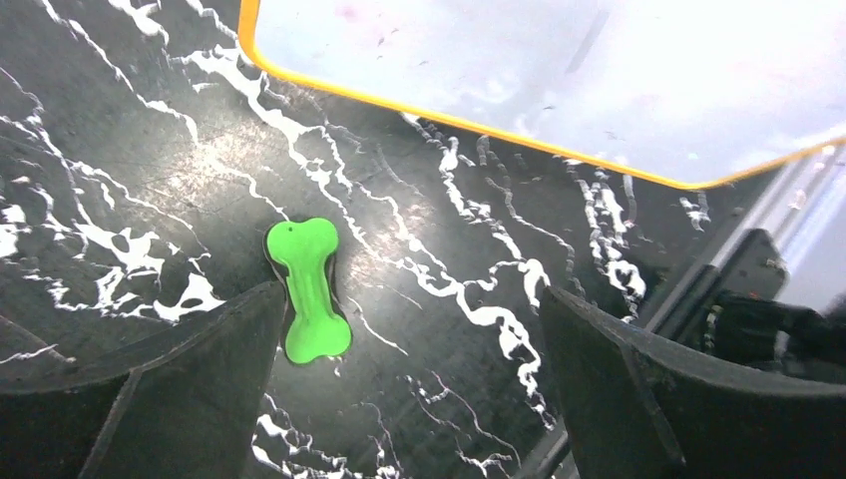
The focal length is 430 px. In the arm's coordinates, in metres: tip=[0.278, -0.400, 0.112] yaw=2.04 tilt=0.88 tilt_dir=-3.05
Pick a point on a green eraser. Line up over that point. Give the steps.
Green eraser: pixel (300, 243)
Going straight down, the gripper lands at: (335, 261)
Gap right in the image ≈ -0.023 m
Gap up in the image ≈ 0.013 m
Image right, in the arm's axes = (cos(yaw), sin(yaw)) = (cos(2.04), sin(2.04)) = (-0.452, 0.892)
Image up, in the arm's axes = (-sin(yaw), cos(yaw)) = (-0.892, -0.452)
Move = gap right × image right + gap up × image up = -0.023 × (-0.452, 0.892) + 0.013 × (-0.892, -0.452) = (-0.001, -0.026) m
Target = tip + move = (0.278, -0.400) + (-0.001, -0.026) = (0.277, -0.426) m
Length of the move = √((-0.001)² + (-0.026)²) = 0.026 m
Lined up to begin with (within 0.02 m)? 0.026 ≥ 0.02, so no
